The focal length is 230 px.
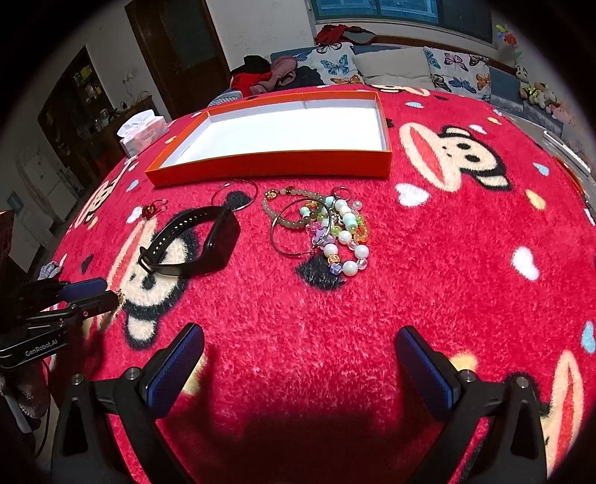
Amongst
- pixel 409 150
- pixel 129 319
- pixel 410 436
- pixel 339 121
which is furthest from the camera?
pixel 339 121

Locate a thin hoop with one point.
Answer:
(235, 194)

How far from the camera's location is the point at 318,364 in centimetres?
11.4

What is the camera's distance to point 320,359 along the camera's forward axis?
11.6 centimetres

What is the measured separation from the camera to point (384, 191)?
0.608ft

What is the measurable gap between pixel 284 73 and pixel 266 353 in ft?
5.513

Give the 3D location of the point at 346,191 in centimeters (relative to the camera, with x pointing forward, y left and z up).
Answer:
(19.3, -4.2, 5.8)

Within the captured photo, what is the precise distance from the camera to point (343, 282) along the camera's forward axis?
0.141 meters

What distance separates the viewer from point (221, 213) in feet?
0.546

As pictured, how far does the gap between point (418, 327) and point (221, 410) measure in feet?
0.406

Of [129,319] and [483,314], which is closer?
[483,314]

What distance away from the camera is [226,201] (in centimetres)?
21.4

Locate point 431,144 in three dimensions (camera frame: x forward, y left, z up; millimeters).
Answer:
(216, -159, 135)

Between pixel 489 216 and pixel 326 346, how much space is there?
0.572ft

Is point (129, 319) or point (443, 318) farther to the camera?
point (129, 319)

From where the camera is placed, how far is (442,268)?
0.432ft

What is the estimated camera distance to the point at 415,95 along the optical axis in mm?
319

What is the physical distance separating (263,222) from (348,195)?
0.076 meters
